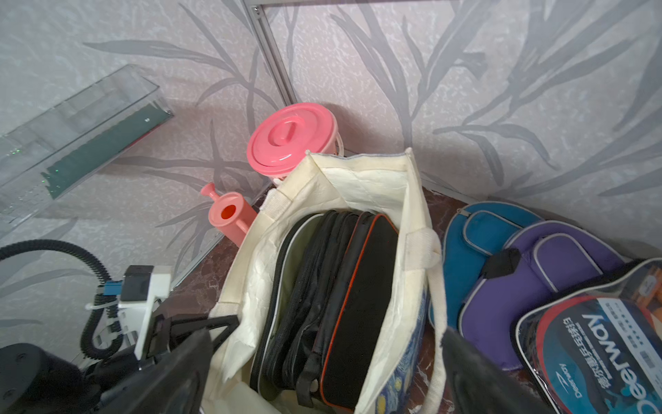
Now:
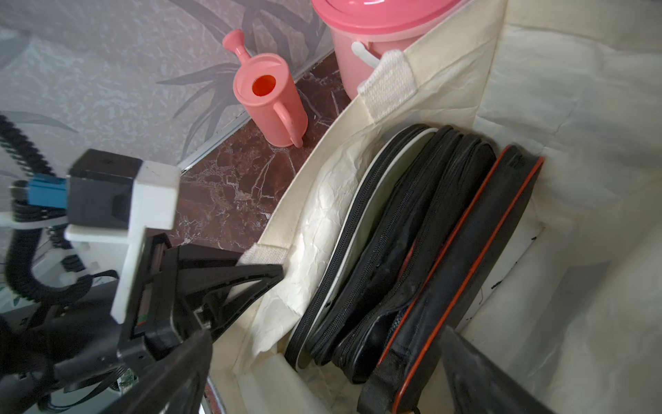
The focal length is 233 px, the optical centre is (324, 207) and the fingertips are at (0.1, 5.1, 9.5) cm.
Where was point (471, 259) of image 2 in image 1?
[348, 279]
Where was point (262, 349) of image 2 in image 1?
[229, 376]
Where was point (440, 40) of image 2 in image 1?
[293, 180]
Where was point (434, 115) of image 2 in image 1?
[320, 206]
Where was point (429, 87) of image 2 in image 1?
[298, 198]
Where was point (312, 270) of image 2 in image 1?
[257, 314]
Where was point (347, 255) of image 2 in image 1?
[278, 299]
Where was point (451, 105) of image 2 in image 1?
[325, 200]
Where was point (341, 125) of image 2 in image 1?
[256, 226]
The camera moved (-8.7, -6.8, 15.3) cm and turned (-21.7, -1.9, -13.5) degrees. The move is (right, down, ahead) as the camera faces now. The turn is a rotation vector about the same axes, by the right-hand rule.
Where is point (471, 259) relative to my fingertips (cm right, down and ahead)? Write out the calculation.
In image 1: (348, 279)
Lens distortion: small
With the camera's turn undone = (348, 279) rotated by (21.7, 1.9, 13.5) degrees = (348, 194)
Parallax in x = 348 − 471 = -123 px
Pixels from centre = 348 − 324 = 24 px
Depth = (focal length × move right − pixels from centre × move ahead) ÷ parallax = (233 × (-8.7) − 24 × 15.3) ÷ (-123) = (-2027.1 − 367.2) ÷ (-123) = -2394.3 ÷ (-123) = 19.5 cm
Right of the camera ≈ 12.4 cm
Down from the camera ≈ 4.0 cm
From the fingertips = (right, down, depth) − fingertips = (12.4, 4.0, 19.5) − (0.1, 5.1, 9.5) = (12.3, -1.1, 10.0) cm
Between the fingers? no
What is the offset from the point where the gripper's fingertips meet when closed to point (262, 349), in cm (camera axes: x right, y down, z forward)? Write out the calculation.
In image 1: (229, 376)
Lens distortion: small
With the camera's turn undone = (229, 376) rotated by (21.7, 1.9, 13.5) degrees = (230, 245)
Parallax in y = 245 − 349 = -104 px
Pixels from centre = 245 − 207 = 38 px
Depth = (focal length × move down − pixels from centre × move ahead) ÷ parallax = (233 × (-6.8) − 38 × 15.3) ÷ (-104) = (-1584.4 − 581.4) ÷ (-104) = -2165.8 ÷ (-104) = 20.8 cm
Right of the camera ≈ -5.5 cm
Down from the camera ≈ 11.8 cm
From the fingertips = (right, down, depth) − fingertips = (-5.5, 11.8, 20.8) − (0.1, 5.1, 9.5) = (-5.6, 6.7, 11.3) cm
Between the fingers? no
